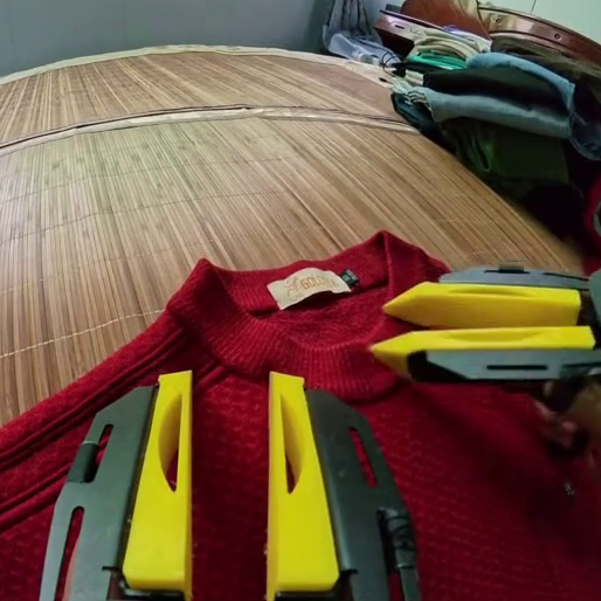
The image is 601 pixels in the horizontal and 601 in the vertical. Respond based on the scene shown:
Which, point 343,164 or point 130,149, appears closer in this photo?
point 130,149

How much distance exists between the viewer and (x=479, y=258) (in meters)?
0.357

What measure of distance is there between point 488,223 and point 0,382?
0.552 metres

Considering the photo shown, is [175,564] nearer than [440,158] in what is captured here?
Yes

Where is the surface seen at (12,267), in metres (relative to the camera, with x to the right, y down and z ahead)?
(-0.206, -0.039, 0.187)

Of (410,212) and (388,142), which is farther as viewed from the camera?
(388,142)

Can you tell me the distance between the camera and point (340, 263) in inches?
9.86

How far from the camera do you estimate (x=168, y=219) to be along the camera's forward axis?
0.843ft

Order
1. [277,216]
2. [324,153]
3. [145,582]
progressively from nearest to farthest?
[145,582]
[277,216]
[324,153]

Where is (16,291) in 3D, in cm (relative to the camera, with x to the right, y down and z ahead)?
(-18.8, -1.8, 17.4)

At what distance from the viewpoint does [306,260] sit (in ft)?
0.855

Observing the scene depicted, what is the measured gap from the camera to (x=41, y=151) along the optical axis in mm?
311

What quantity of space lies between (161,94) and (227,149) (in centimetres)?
27.2

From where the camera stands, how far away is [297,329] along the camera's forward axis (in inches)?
8.08

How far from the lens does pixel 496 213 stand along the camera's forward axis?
0.486m

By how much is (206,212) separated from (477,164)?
1.753ft

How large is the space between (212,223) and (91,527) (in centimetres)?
24.1

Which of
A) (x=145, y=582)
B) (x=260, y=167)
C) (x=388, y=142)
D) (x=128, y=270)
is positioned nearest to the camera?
(x=145, y=582)

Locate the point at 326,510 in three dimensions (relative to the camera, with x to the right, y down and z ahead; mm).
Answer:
(8, 49, 70)

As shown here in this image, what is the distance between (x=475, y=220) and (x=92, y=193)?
0.450 m

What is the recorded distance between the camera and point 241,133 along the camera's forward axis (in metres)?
0.413

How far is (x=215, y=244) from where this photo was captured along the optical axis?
24.7cm
